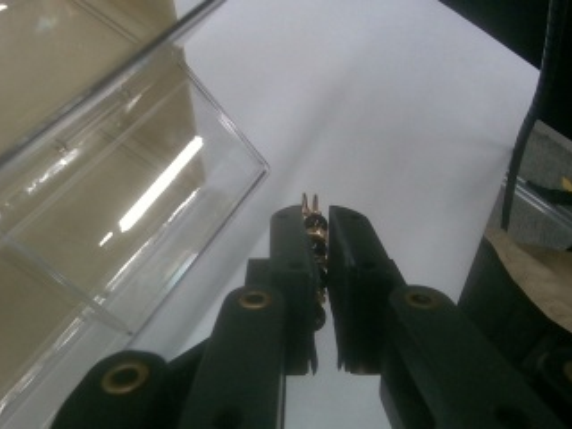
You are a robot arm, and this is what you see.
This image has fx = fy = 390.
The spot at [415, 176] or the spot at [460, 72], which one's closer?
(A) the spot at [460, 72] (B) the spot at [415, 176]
(B)
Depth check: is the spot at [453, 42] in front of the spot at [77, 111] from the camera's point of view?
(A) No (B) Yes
(A)
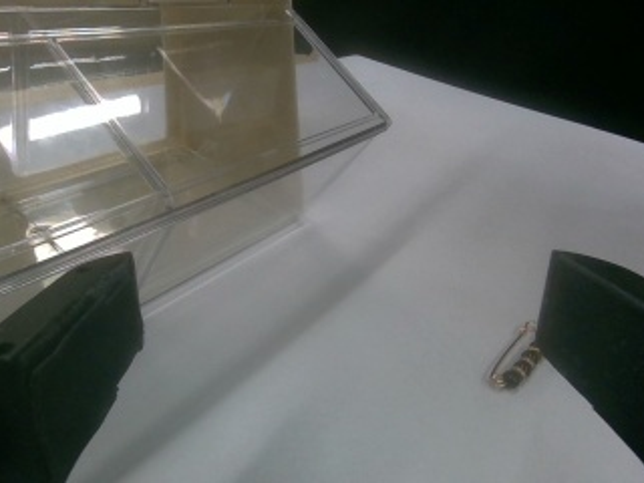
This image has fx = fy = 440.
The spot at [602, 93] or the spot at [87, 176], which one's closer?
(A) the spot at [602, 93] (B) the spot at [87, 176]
(B)
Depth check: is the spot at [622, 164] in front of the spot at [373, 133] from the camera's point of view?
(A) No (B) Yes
(A)
